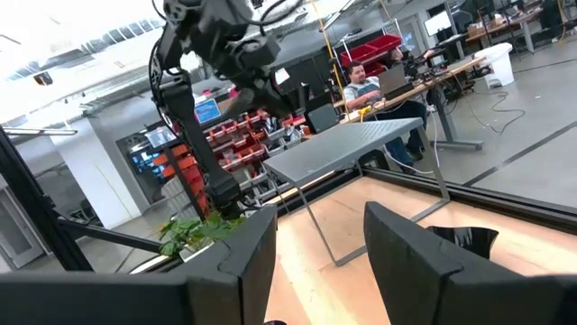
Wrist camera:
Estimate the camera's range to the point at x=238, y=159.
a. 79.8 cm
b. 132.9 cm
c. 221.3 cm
c.
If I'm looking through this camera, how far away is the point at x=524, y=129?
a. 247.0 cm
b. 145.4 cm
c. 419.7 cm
a.
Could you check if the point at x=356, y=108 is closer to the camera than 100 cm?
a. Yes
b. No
b.
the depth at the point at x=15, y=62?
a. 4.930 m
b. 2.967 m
b.
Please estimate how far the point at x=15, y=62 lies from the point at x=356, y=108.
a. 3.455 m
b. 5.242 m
a.
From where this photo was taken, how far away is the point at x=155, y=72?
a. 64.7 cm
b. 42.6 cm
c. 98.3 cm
a.
